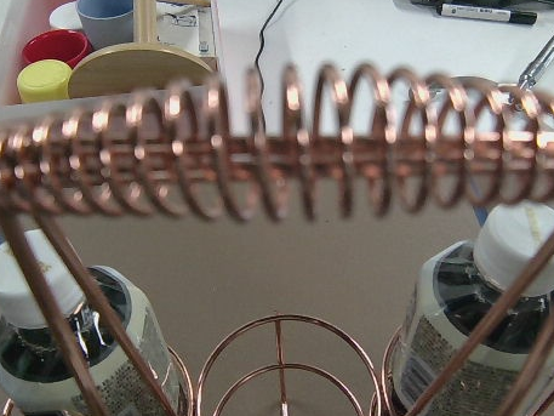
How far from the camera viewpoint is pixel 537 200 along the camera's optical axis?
0.078 meters

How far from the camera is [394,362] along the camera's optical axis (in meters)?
0.273

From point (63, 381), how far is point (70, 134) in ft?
0.501

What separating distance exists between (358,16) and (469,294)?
0.723 meters

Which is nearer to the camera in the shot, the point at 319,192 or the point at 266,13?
the point at 319,192

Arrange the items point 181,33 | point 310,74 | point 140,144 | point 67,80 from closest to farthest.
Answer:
1. point 140,144
2. point 67,80
3. point 181,33
4. point 310,74

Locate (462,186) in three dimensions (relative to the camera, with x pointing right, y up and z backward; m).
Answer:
(0.025, 0.003, -0.076)

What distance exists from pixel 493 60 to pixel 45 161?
31.73 inches

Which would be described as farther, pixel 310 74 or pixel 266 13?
pixel 266 13

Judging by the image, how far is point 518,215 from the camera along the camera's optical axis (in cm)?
19.7

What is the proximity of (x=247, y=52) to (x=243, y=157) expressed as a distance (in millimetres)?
760

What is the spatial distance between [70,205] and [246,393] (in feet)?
1.068

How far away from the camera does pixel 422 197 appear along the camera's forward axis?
0.251ft

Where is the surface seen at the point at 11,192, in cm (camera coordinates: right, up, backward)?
(-3.7, 0.2, -7.8)

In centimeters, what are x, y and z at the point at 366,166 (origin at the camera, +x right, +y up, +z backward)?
(1.2, 0.6, -7.5)

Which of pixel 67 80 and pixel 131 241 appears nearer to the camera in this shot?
pixel 131 241

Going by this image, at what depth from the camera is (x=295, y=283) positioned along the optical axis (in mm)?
434

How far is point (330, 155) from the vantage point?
75 millimetres

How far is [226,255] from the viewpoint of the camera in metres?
0.452

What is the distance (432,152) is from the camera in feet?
0.244

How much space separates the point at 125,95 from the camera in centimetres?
54.8

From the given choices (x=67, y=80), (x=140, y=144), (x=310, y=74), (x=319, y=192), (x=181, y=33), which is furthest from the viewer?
(x=310, y=74)

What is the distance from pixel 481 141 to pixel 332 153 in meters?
0.020
